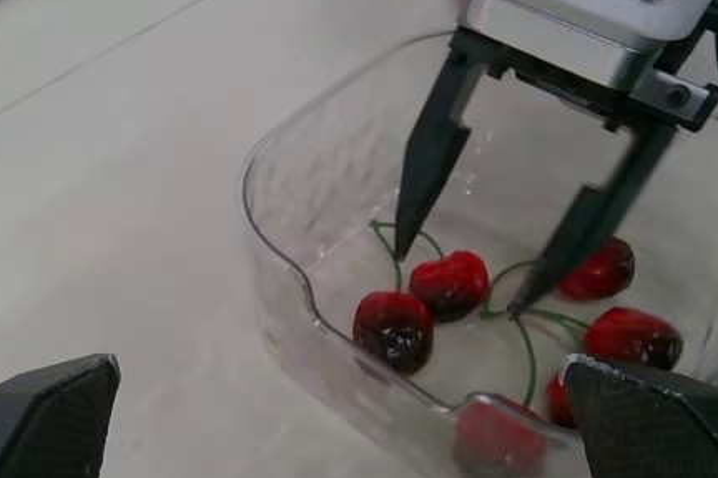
Please tell me the depth of the cherries located at [449, 281] as seen from the camera. (in cm) A rough figure will do. Reply in plain English.
About 25 cm.
Quick one: is the cherries located at [449, 281] under 1 cm wide?
no
